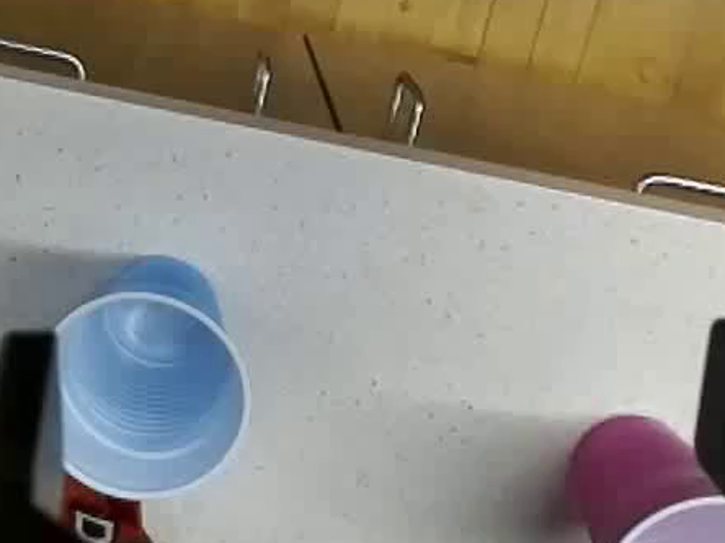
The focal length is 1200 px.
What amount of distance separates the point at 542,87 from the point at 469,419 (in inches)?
28.42

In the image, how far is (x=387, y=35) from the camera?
55.35 inches

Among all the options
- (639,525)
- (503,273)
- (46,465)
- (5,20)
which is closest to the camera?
(46,465)

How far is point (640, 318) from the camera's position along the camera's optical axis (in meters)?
0.631

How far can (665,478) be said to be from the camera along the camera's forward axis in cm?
57.2

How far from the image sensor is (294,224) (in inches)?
23.62

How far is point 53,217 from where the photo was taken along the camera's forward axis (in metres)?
0.585

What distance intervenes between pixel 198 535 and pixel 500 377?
0.590 feet

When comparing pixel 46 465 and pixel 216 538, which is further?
pixel 216 538

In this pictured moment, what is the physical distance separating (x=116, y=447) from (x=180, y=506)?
110mm

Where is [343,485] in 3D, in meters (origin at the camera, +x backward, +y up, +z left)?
(-0.641, -0.113, 0.011)

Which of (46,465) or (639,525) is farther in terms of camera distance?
(639,525)

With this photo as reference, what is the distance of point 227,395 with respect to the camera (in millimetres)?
519

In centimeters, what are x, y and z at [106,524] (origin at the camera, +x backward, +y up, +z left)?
(-57.4, -12.4, 12.5)

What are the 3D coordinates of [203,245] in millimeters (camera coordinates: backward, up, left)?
(-598, 13, 80)

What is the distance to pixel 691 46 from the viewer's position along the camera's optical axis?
56.85 inches

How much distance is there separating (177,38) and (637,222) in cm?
51.7

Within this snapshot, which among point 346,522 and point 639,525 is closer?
point 639,525

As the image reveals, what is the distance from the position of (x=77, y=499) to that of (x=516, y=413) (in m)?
0.229

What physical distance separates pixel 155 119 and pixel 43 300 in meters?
0.111

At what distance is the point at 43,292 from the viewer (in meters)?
0.595

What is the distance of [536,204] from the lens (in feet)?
2.001

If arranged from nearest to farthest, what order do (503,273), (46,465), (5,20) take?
(46,465) → (503,273) → (5,20)
